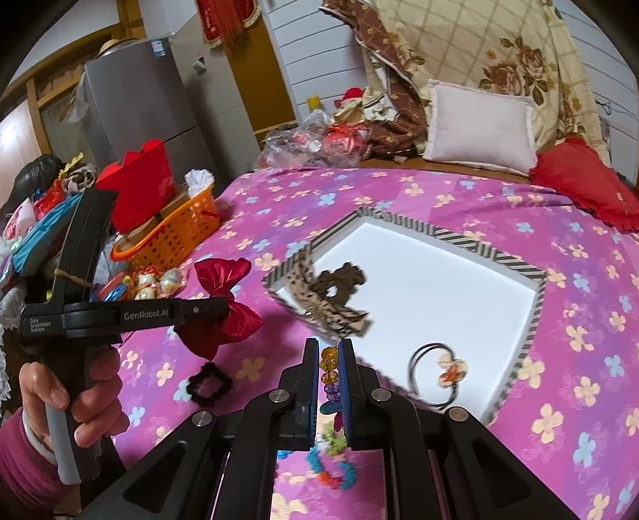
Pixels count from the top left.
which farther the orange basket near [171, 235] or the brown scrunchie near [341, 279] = The orange basket.
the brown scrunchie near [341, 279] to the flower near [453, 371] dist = 17.9 cm.
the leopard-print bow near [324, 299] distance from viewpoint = 31.2 cm.
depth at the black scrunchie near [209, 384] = 27.0 cm.
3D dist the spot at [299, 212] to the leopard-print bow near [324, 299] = 30.6 cm.
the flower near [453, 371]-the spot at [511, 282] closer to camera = The flower near [453, 371].
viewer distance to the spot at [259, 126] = 130.6 cm.
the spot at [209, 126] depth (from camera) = 150.9 cm.
